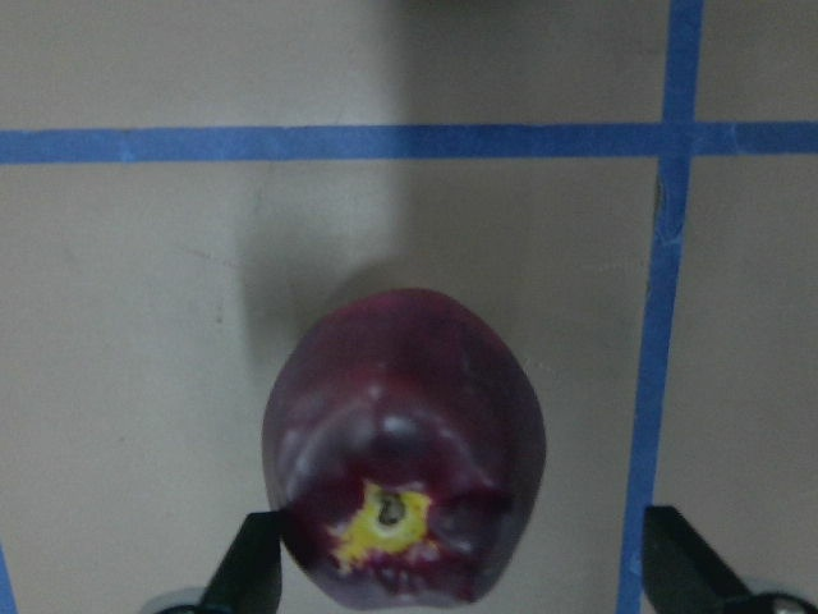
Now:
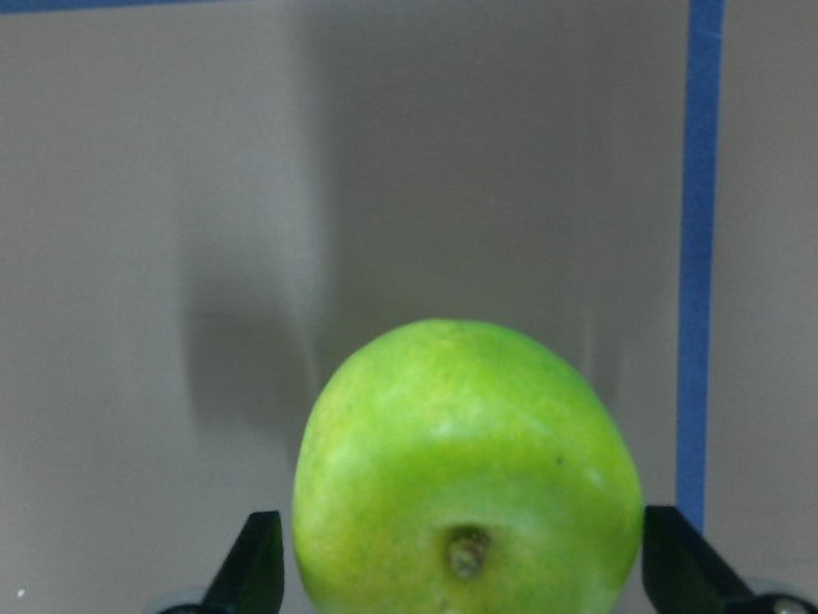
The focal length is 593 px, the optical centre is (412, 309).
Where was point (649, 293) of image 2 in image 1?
out of view
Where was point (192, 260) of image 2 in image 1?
out of view
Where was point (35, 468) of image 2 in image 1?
out of view
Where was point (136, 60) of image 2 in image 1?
out of view
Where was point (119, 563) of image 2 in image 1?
out of view
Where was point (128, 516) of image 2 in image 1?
out of view
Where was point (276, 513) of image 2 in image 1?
on the gripper
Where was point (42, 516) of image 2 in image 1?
out of view
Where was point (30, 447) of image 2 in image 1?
out of view
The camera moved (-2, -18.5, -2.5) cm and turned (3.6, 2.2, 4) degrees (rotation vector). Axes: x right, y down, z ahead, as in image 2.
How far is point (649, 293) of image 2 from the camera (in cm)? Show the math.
Same point in image 1: out of view, so can't triangulate
Depth ≈ 17.6 cm
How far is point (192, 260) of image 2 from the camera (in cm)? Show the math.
Same point in image 1: out of view, so can't triangulate
Depth ≈ 16.3 cm
